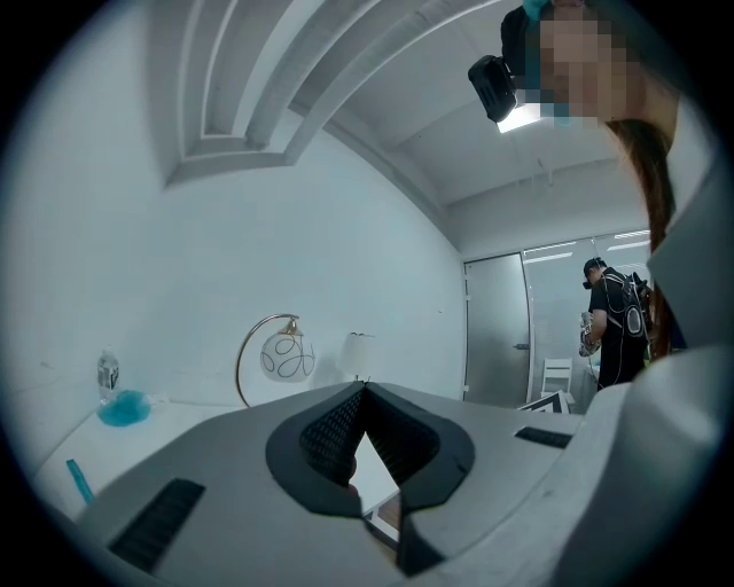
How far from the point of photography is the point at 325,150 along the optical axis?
0.953 metres

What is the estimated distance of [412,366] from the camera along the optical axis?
1.368 m

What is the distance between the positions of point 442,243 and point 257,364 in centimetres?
224.7

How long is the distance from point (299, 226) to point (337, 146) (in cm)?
78.2

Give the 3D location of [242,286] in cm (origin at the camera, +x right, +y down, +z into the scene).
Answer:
(-51.3, -3.3, 61.8)

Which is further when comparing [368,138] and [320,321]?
[368,138]

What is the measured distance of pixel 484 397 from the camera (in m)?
1.980

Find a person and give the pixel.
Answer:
(614, 322)

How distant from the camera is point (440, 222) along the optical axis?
2.597 meters

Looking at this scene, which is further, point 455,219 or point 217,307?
point 455,219

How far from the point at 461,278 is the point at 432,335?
4.380 feet

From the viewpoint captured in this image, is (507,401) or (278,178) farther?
(507,401)

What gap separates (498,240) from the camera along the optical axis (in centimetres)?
216.6

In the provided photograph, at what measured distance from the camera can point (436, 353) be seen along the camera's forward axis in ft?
5.554

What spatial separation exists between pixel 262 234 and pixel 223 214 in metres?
0.191

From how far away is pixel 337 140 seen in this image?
40.82 inches

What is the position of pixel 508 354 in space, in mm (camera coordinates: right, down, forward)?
(1901, 826, 1898)

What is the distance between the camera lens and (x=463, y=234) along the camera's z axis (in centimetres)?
257.2
